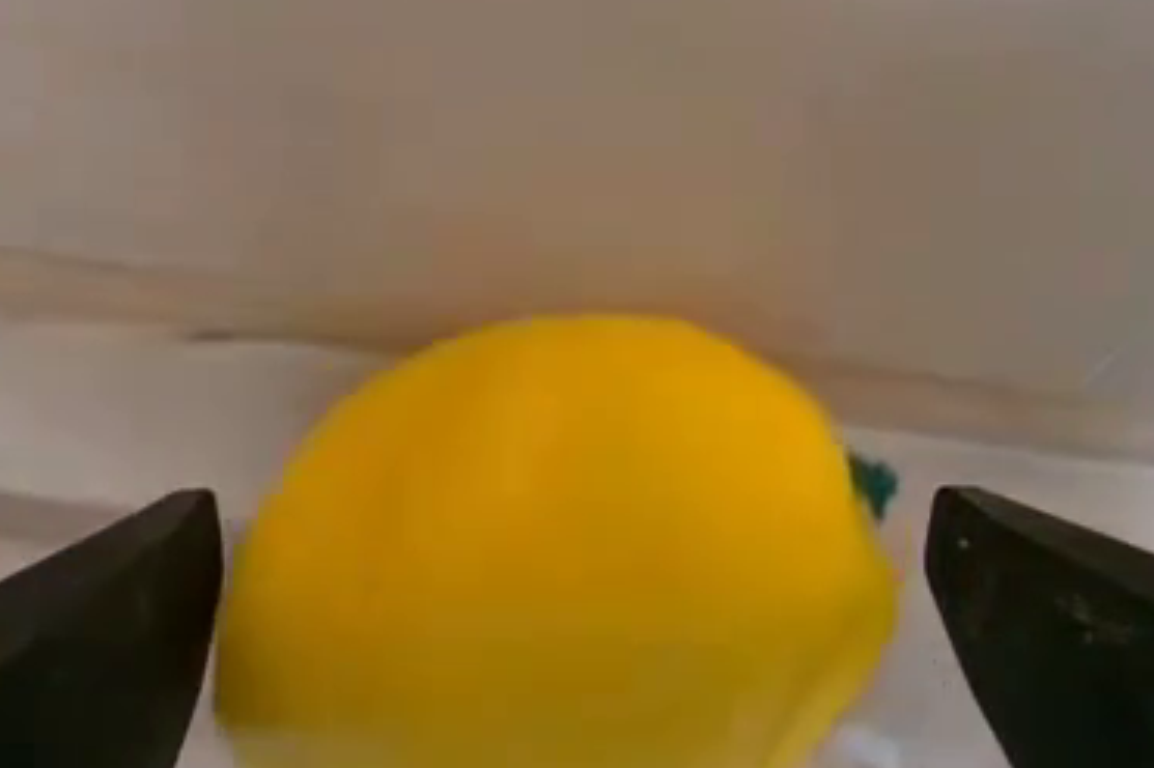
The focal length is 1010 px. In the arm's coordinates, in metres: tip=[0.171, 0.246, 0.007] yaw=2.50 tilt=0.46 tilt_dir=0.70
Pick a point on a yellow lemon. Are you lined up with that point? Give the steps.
Yellow lemon: pixel (558, 598)
Going straight down, the gripper lands at: (600, 529)
Error right in the picture ≈ -0.003 m
Error up in the picture ≈ 0.018 m (measured in the arm's xy plane; from this camera angle, the point appears below the landing spot)
Picture right, in the arm's axes = (cos(yaw), sin(yaw)) = (cos(2.50), sin(2.50)) = (-0.801, 0.598)
Picture up, in the arm's axes = (-sin(yaw), cos(yaw)) = (-0.598, -0.801)
Move = error right · picture right + error up · picture up = -0.003 · (-0.801, 0.598) + 0.018 · (-0.598, -0.801) = (-0.008, -0.016) m
Goal = tip + move = (0.171, 0.246) + (-0.008, -0.016) = (0.163, 0.230) m
Distance to move = √((-0.008)² + (-0.016)²) = 0.018 m
Lined up (within 0.02 m)? 0.018 < 0.02, so yes
